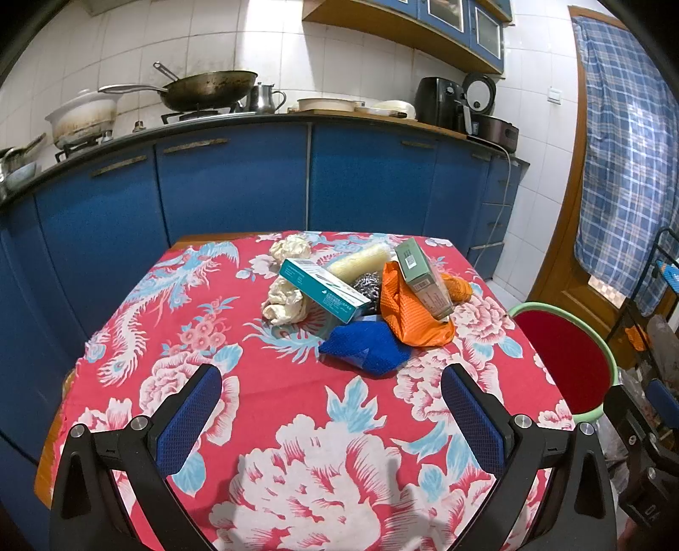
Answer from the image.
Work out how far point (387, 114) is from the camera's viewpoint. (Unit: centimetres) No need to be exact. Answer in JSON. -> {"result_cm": 72}
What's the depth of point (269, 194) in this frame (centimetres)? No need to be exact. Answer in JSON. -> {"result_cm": 62}
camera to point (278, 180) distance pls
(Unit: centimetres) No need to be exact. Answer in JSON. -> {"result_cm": 61}
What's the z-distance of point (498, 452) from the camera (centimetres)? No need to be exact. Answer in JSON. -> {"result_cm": 6}
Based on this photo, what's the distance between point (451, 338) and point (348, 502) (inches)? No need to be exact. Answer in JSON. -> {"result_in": 8}
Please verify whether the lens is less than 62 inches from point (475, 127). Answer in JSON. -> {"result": true}
